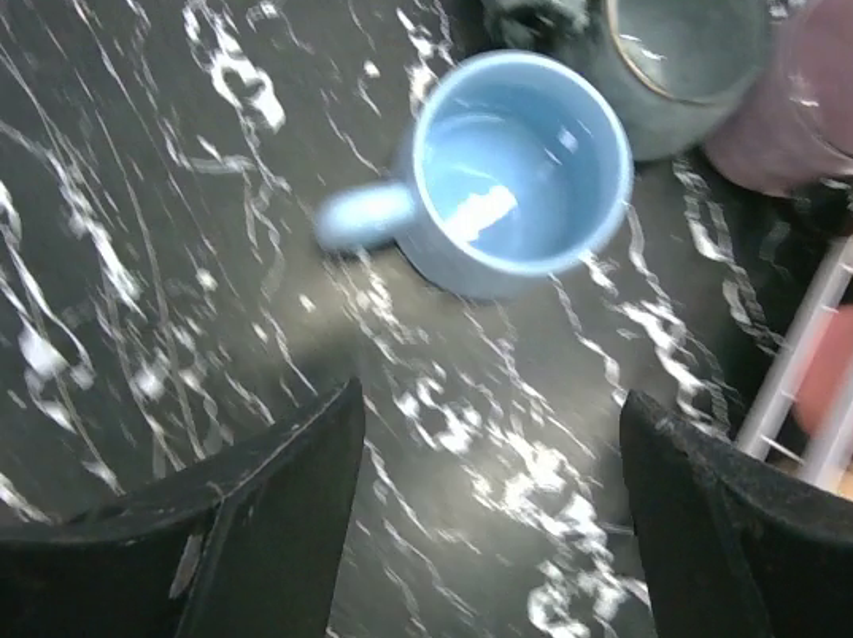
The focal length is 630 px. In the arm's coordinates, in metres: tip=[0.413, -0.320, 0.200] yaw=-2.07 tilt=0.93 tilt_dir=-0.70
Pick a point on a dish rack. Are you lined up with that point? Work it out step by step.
Dish rack: pixel (845, 253)
Where the gripper would land if lowered vertically: (406, 365)
Offset right in the image ~ 0.222 m
Offset up in the image ~ 0.059 m
Image right, in the arm's axes = (cos(yaw), sin(yaw)) = (cos(-2.07), sin(-2.07)) = (-0.479, -0.878)
Image up, in the arm's axes = (-sin(yaw), cos(yaw)) = (0.878, -0.479)
Move = offset right * image right + offset up * image up = 0.222 * (-0.479, -0.878) + 0.059 * (0.878, -0.479) = (-0.055, -0.223) m
Target = tip + move = (0.413, -0.320) + (-0.055, -0.223) = (0.358, -0.543) m
Distance to move = sqrt((-0.055)**2 + (-0.223)**2) = 0.230 m
Lined up (within 0.02 m)? 0.230 >= 0.02, so no
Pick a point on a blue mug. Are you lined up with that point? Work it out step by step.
Blue mug: pixel (510, 186)
Where the gripper would land if lowered vertically: (406, 365)
Offset right in the image ~ 0.053 m
Offset up in the image ~ 0.095 m
Image right, in the arm's axes = (cos(yaw), sin(yaw)) = (cos(-2.07), sin(-2.07)) = (-0.479, -0.878)
Image up, in the arm's axes = (-sin(yaw), cos(yaw)) = (0.878, -0.479)
Move = offset right * image right + offset up * image up = 0.053 * (-0.479, -0.878) + 0.095 * (0.878, -0.479) = (0.058, -0.092) m
Target = tip + move = (0.413, -0.320) + (0.058, -0.092) = (0.471, -0.412) m
Distance to move = sqrt(0.058**2 + (-0.092)**2) = 0.109 m
Lined up (within 0.02 m)? 0.109 >= 0.02, so no
